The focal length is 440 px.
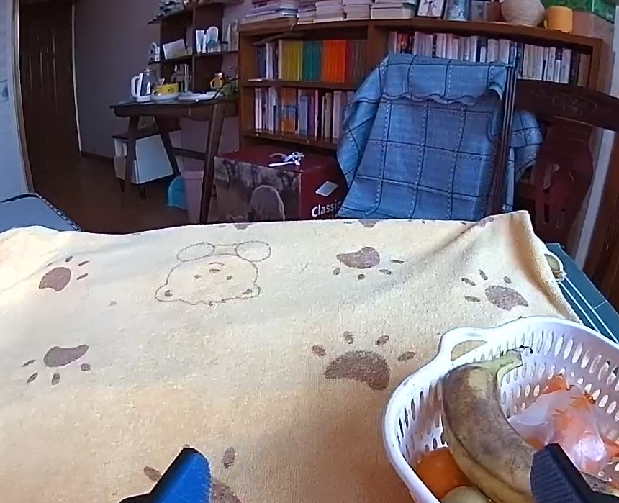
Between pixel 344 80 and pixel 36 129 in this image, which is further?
pixel 36 129

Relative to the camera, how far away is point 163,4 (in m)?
2.581

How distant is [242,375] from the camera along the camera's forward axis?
29.7cm

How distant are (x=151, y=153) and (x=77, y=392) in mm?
3066

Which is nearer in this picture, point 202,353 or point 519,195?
point 202,353

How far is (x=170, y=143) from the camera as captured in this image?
311.3cm

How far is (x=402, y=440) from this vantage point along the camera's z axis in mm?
194

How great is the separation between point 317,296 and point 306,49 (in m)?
1.736

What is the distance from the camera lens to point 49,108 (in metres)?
4.537

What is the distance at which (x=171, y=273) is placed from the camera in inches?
16.45

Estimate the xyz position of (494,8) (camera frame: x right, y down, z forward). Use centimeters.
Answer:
(54.8, -81.1, 118.8)

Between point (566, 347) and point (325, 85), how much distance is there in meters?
1.715

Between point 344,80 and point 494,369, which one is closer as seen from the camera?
point 494,369

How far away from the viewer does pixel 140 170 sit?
119.94 inches

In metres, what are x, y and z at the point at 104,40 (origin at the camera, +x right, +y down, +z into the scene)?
(-2.098, -2.189, 3.782)

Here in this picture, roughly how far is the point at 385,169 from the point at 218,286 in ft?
3.557

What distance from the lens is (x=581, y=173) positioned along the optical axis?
0.990 meters

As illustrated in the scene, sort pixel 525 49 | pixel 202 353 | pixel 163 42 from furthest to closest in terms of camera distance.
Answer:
pixel 163 42, pixel 525 49, pixel 202 353

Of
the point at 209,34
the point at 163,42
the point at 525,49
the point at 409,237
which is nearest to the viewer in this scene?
the point at 409,237

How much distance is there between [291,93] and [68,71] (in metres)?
4.267

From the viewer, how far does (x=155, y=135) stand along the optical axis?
304.1 cm

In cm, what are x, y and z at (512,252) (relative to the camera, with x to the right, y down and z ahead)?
(21.5, -0.4, 43.8)

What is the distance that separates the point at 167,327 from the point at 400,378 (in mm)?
191
